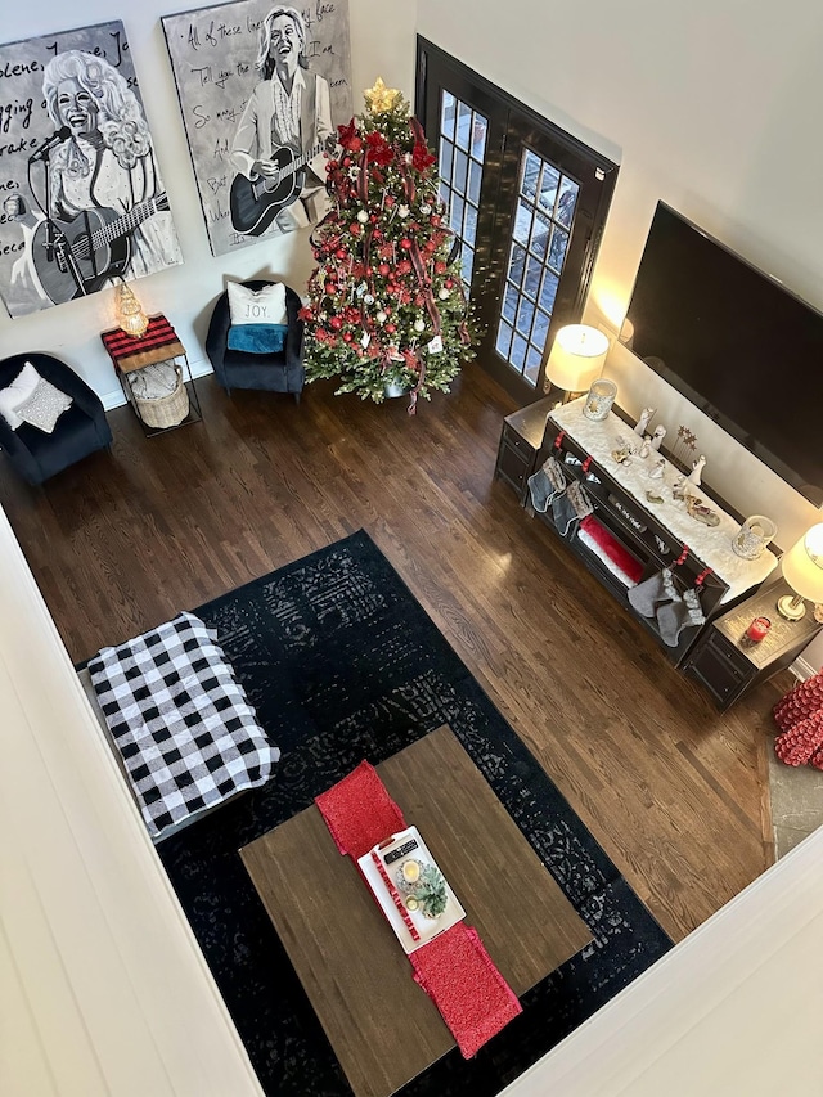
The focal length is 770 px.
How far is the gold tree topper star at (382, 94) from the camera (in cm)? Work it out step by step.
Edges: (395, 89), (370, 114)
True size ≈ 19.3 cm
Size in pixels = √((395 − 370)² + (114 − 89)²) = 35 px
Distance = focal length × true size ÷ size in pixels = 770 × 19.3 ÷ 35 = 424.6 cm
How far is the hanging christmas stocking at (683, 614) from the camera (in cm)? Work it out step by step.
Edges: (658, 631), (702, 608)
True size ≈ 26.0 cm
Size in pixels = √((702 − 658)² + (631 − 608)²) = 50 px
Distance = focal length × true size ÷ size in pixels = 770 × 26.0 ÷ 50 = 400.4 cm
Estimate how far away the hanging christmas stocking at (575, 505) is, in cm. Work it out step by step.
Edges: (586, 492), (554, 525)
True size ≈ 27.6 cm
Size in pixels = √((586 − 554)² + (525 − 492)²) = 46 px
Distance = focal length × true size ÷ size in pixels = 770 × 27.6 ÷ 46 = 462.0 cm
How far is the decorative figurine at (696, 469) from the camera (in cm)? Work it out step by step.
Edges: (704, 456), (692, 484)
True size ≈ 16.2 cm
Size in pixels = √((704 − 692)² + (484 − 456)²) = 30 px
Distance = focal length × true size ÷ size in pixels = 770 × 16.2 ÷ 30 = 415.8 cm
